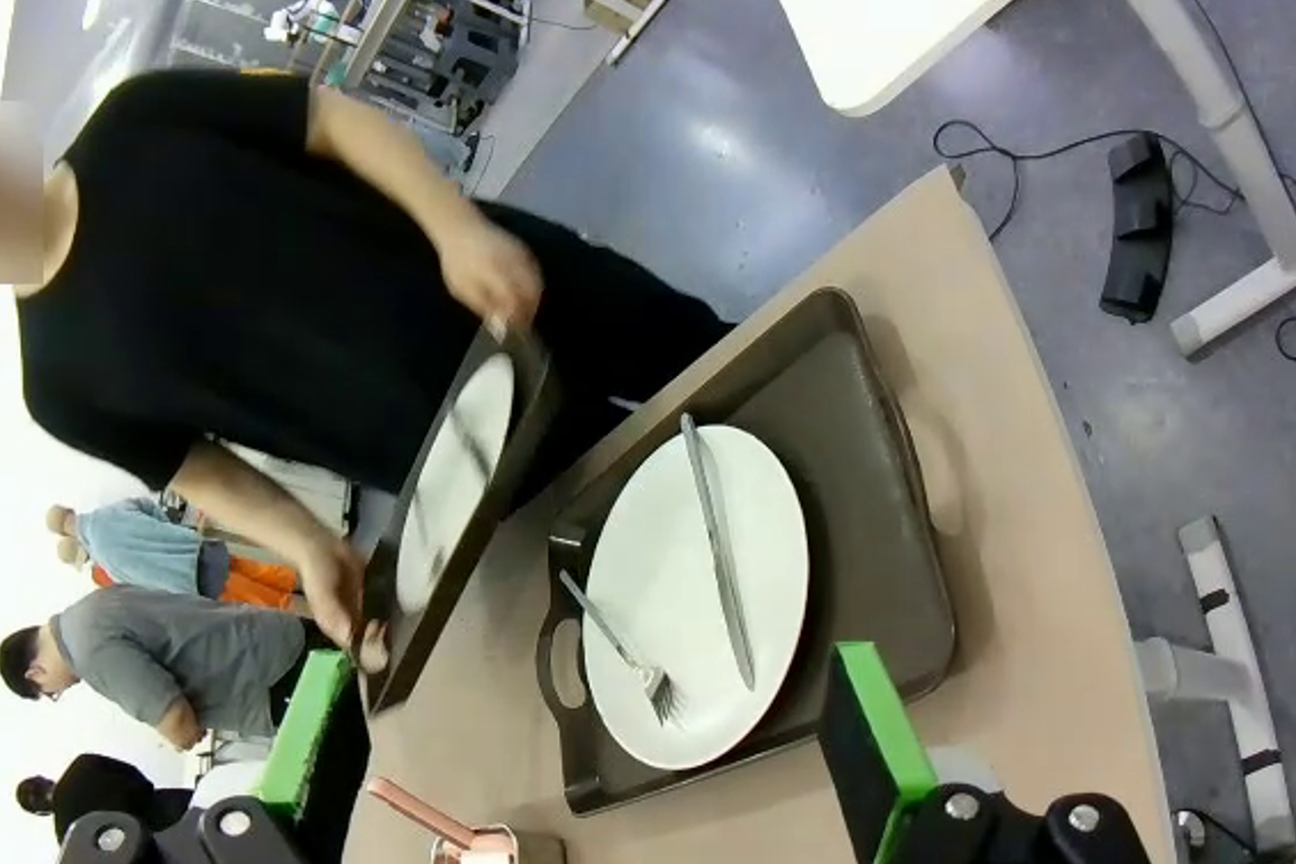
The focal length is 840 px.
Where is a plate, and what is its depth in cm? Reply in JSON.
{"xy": [650, 583], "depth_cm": 66.3}
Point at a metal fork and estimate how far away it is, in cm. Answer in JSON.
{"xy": [657, 681], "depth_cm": 61.9}
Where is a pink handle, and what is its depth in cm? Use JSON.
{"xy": [391, 789], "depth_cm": 71.0}
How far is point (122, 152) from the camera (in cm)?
69.6
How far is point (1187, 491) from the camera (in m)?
1.060
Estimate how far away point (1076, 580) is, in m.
0.383
